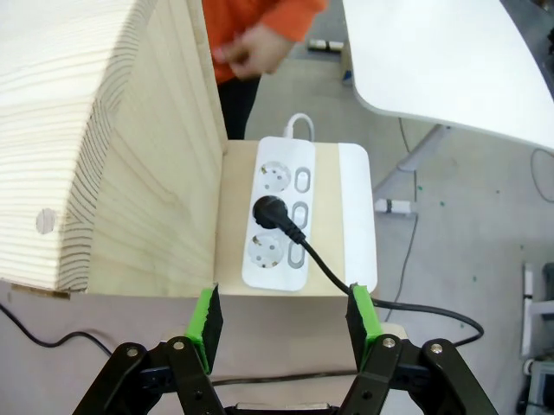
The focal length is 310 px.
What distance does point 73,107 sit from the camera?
0.086 meters

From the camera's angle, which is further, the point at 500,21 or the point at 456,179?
the point at 456,179

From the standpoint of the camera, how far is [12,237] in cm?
7.4

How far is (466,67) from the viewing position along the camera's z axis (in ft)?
1.850

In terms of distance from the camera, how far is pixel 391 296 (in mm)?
1285

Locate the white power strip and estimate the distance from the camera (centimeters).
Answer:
[281,276], 32.2 centimeters

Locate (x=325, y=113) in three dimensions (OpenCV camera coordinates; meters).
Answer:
(0.255, -0.533, 1.581)

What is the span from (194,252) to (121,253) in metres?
0.139

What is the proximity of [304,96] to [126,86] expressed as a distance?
63.92 inches

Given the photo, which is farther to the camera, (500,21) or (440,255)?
(440,255)

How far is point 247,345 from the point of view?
385 mm

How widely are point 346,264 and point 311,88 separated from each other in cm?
147.1

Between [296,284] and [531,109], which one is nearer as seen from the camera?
[296,284]

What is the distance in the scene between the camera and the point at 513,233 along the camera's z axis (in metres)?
1.400

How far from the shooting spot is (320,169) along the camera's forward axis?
0.402 m

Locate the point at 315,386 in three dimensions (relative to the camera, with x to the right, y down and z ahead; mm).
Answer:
(51, 231, 374)

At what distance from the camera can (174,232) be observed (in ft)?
0.648

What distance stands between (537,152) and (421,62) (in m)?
1.780
